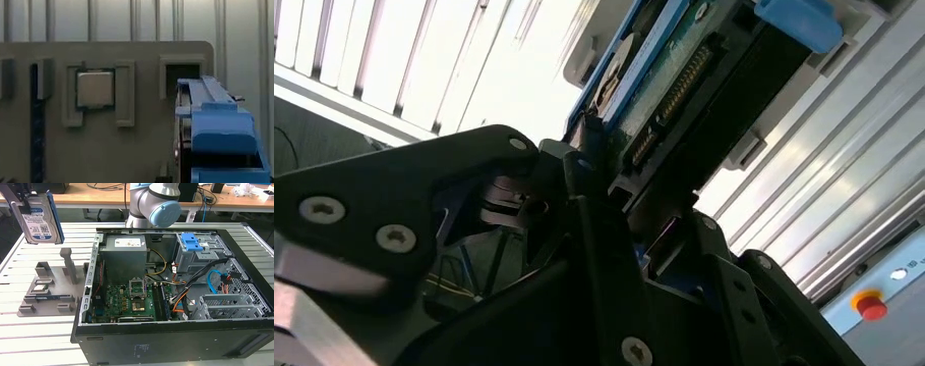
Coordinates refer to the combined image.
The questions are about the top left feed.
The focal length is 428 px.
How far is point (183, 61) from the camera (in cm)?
37.7
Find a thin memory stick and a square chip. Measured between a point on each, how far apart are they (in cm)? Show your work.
Thin memory stick: pixel (41, 139), depth ≈ 38.5 cm
Square chip: pixel (97, 86), depth ≈ 38.2 cm
Offset in the image plane ≈ 7.1 cm
Depth offset = 38.5 − 38.2 = 0.3 cm
Total distance = √(offset in the image plane² + depth offset²) = √(7.1² + 0.3²) = 7.1 cm
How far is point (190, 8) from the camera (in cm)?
40.1
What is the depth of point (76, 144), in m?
0.39
